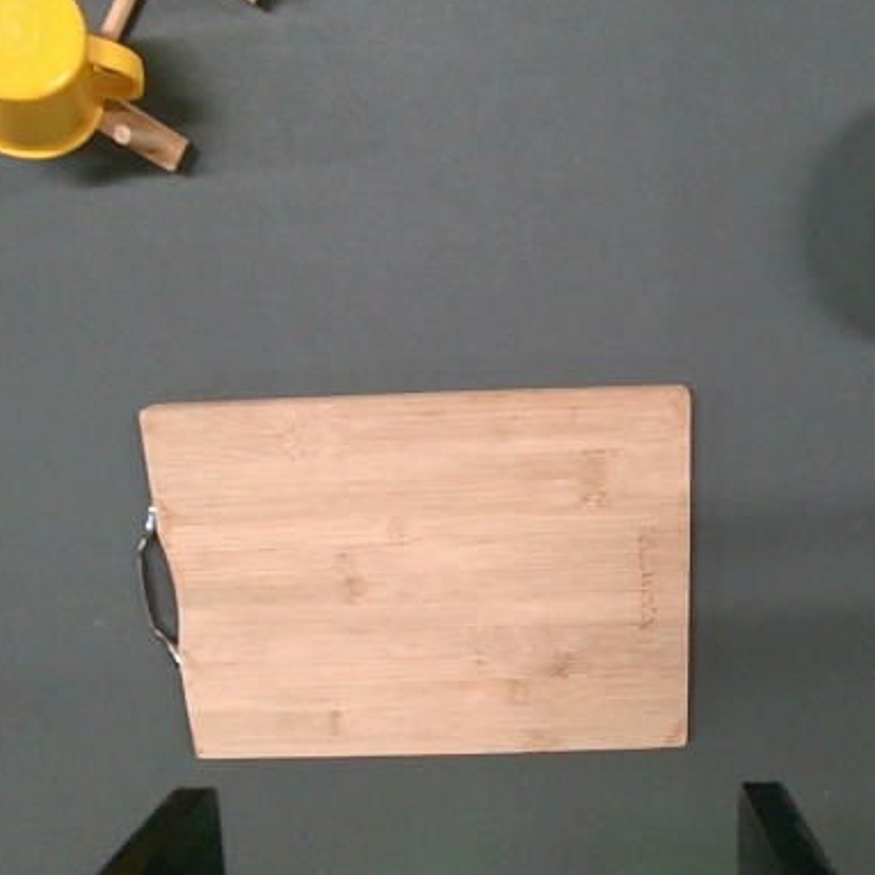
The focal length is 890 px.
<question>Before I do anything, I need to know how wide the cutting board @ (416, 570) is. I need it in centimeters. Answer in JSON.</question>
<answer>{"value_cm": 33}</answer>
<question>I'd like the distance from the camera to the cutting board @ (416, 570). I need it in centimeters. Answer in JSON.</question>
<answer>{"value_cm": 55}</answer>
